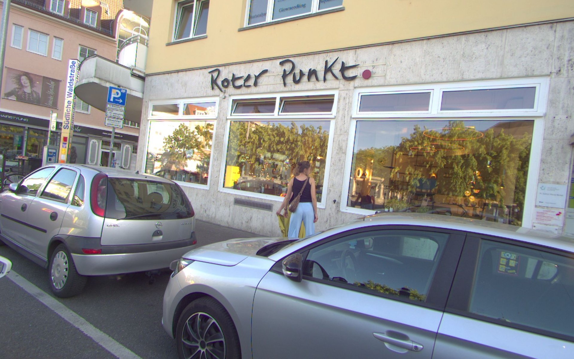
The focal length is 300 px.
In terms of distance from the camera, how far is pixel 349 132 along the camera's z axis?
6.39 meters

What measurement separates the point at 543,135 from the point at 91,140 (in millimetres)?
27907

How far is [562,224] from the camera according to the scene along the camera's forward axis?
4.59 meters

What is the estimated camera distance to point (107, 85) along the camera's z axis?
9326 millimetres

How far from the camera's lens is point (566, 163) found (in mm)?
4589

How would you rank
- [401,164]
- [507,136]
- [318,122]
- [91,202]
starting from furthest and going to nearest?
[401,164] → [507,136] → [318,122] → [91,202]

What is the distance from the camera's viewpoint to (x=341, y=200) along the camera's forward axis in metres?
6.40

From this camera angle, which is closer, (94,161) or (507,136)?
(507,136)

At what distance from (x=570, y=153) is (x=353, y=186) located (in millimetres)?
3598

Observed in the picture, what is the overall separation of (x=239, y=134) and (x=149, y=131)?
3533mm

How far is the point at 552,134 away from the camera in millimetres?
4661

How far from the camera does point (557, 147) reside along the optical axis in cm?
465

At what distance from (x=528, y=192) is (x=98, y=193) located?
6915 mm

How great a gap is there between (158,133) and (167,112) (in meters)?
0.90

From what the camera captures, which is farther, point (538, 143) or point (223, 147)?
point (223, 147)

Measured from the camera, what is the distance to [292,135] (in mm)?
16652

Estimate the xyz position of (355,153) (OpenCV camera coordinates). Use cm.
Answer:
(153, -74, 669)

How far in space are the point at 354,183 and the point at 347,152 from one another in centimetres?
79

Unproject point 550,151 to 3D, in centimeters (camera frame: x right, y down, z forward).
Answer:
(417, -56, 469)

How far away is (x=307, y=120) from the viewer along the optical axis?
6961mm

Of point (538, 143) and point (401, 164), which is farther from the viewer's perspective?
point (401, 164)

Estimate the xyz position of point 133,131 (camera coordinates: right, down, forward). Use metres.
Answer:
(-13.53, -4.72, 25.74)

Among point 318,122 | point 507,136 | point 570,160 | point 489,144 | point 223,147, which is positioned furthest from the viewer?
point 489,144
